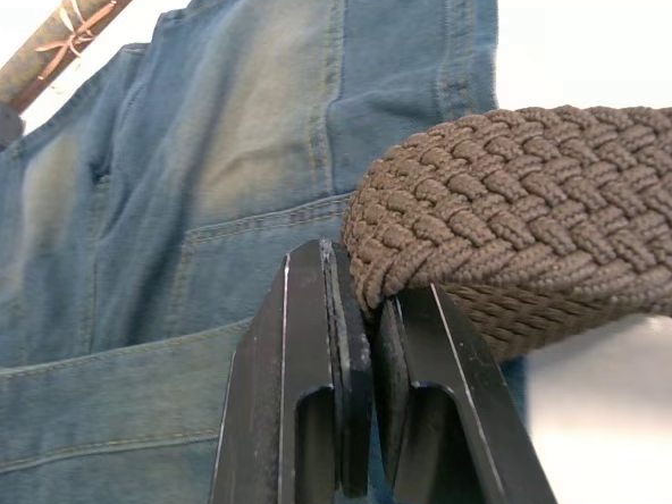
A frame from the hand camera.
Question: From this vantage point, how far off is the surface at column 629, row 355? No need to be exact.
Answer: 4 in

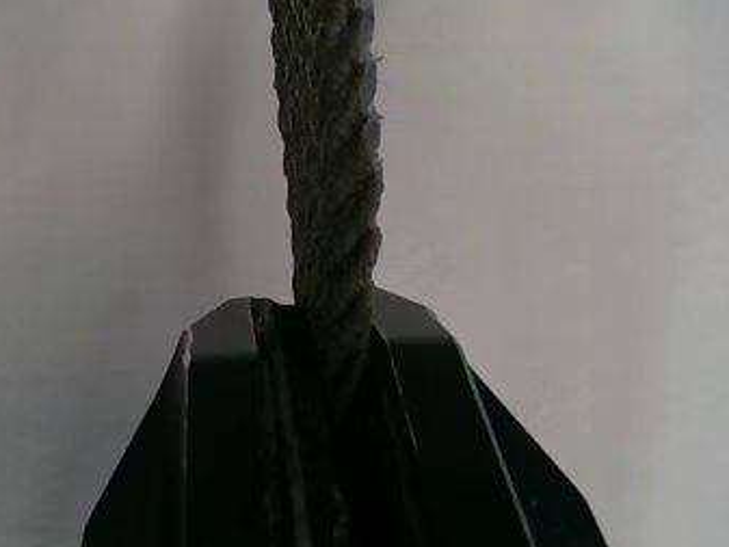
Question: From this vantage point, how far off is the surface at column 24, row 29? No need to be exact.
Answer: 7 in

